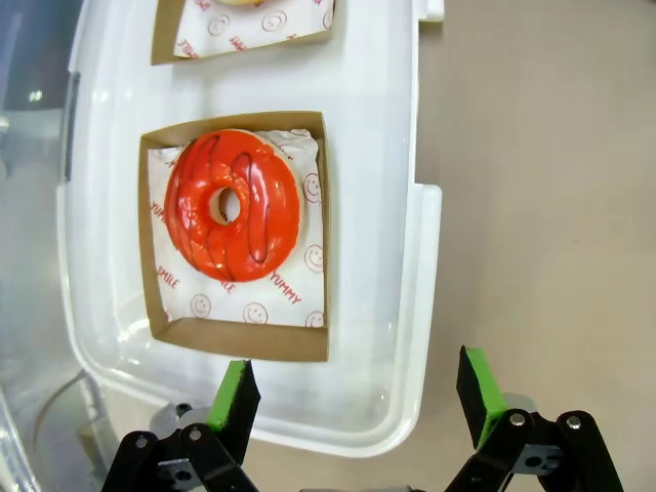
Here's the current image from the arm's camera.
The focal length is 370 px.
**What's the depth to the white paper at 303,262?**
I'd estimate 238 mm.

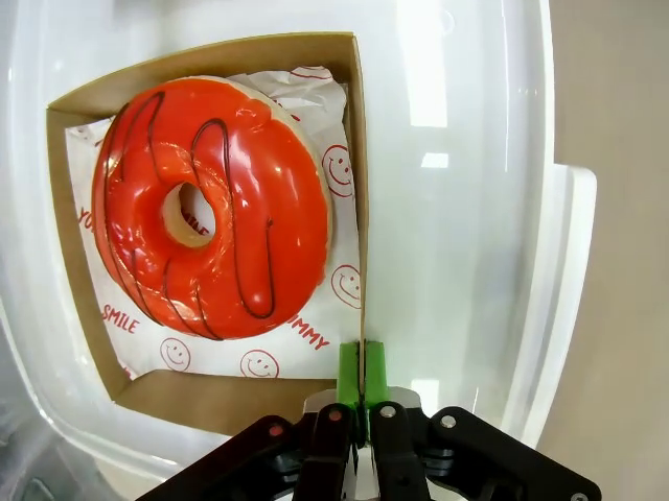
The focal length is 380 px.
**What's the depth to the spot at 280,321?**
I'd estimate 124 mm.

